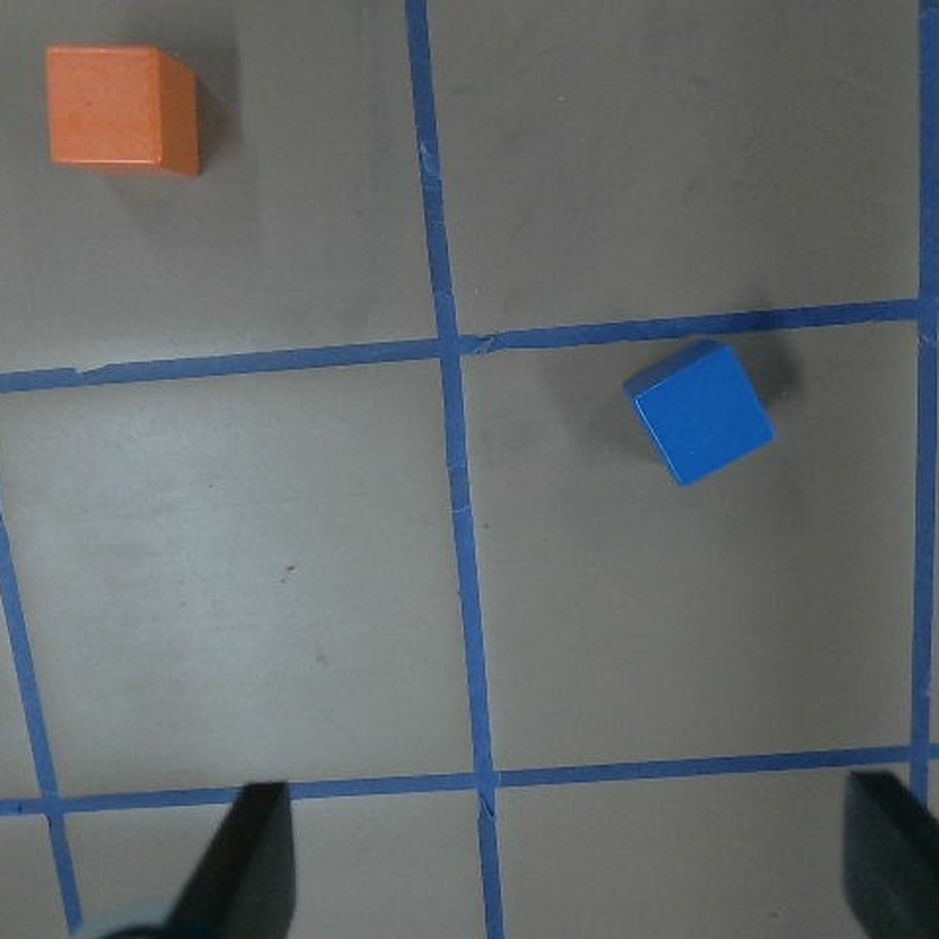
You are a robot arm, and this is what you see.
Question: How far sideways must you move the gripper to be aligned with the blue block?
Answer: Right 0.079 m

